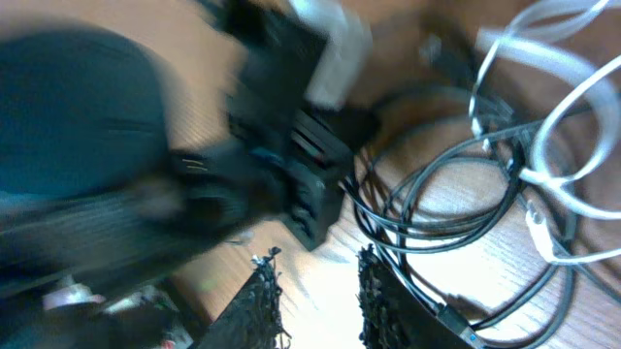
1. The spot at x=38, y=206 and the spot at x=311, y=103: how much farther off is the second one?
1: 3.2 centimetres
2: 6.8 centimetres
2
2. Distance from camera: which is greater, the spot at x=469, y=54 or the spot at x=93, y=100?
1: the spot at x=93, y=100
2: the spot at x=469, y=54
2
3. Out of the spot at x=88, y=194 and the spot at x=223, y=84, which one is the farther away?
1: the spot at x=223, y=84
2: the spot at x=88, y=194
1
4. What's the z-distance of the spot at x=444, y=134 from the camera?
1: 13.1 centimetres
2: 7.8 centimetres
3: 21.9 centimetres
3
